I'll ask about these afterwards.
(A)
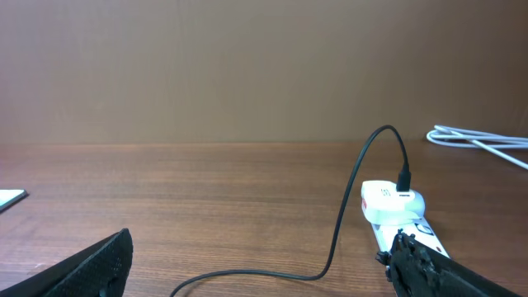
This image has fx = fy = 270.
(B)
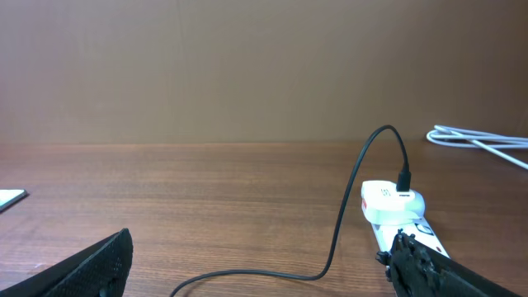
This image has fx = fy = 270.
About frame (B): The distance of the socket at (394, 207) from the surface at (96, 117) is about 26.8 inches.
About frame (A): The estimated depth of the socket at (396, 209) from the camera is 12.5 inches.
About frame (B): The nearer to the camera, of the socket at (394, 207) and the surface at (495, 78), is the socket at (394, 207).
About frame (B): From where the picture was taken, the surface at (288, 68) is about 22.1 inches away.
